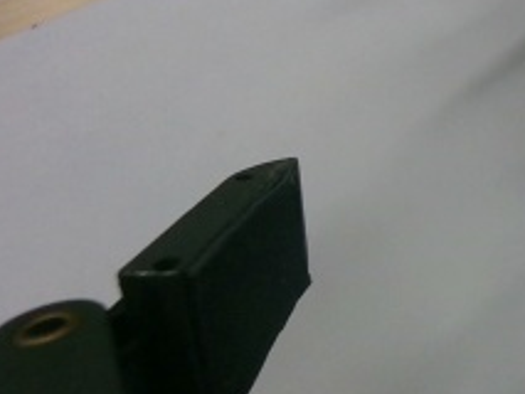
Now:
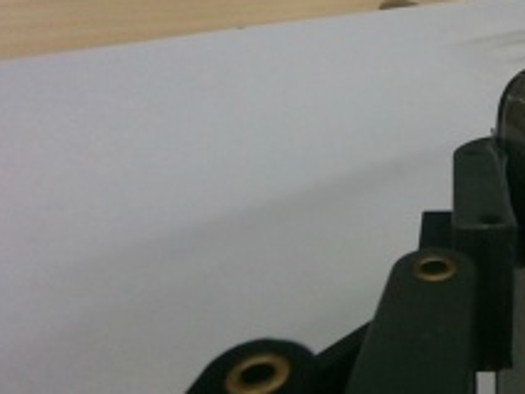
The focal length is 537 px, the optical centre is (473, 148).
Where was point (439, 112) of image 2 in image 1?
out of view
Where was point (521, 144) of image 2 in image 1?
moved
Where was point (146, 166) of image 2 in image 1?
[288, 5]
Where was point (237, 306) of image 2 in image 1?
[388, 70]
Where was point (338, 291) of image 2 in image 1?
[464, 47]
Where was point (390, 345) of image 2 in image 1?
on the gripper
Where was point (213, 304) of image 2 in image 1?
[370, 73]
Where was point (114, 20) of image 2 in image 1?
out of view
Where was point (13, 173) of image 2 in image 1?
[201, 30]
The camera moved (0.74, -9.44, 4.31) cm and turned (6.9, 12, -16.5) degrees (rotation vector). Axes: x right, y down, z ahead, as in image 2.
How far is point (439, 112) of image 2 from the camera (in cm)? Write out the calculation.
In image 1: out of view, so can't triangulate
Estimated depth ≈ 35.9 cm
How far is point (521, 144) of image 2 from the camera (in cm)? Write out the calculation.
In image 1: it moved, so can't triangulate
Estimated depth ≈ 10.9 cm
